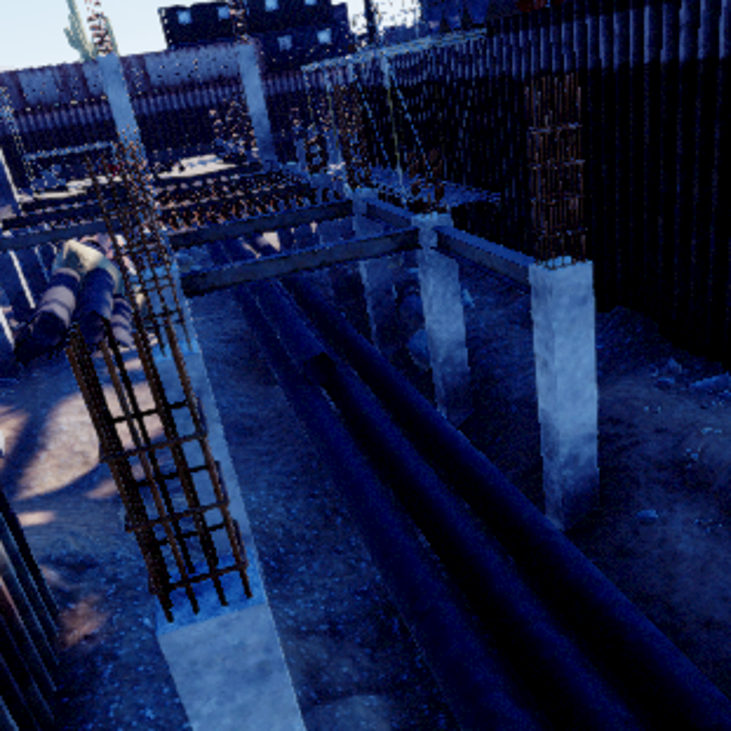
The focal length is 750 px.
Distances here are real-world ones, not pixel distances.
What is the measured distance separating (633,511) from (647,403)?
9.37 ft

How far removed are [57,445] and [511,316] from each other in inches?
454

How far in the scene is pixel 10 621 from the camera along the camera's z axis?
897cm

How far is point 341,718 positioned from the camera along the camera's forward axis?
8569mm

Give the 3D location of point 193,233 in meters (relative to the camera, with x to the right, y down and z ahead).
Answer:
(-3.88, -2.90, 18.42)

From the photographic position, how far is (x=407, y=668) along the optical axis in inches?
391

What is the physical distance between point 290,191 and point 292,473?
1062 centimetres

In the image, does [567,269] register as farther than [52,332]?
No

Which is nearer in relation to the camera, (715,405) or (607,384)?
(715,405)

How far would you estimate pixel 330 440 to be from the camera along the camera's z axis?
41.6ft

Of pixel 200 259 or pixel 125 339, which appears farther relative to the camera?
pixel 200 259

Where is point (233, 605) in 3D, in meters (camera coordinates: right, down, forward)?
(-0.73, 1.35, 4.13)

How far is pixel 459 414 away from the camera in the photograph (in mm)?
15570

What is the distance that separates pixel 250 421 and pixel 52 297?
8.50m

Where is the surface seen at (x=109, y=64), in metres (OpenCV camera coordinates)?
(-7.87, -9.17, 25.93)

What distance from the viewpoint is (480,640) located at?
7520 millimetres

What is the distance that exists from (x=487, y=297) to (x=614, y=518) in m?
11.6

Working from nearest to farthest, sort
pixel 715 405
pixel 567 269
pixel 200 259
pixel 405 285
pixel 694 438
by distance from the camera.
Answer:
pixel 567 269 < pixel 694 438 < pixel 715 405 < pixel 405 285 < pixel 200 259

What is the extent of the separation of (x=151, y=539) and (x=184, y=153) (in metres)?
45.0

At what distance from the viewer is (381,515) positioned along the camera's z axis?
10095 millimetres

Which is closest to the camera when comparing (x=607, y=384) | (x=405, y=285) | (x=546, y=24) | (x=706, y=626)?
(x=706, y=626)

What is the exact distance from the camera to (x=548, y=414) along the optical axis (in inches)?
414

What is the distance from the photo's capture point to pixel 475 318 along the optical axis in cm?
1905
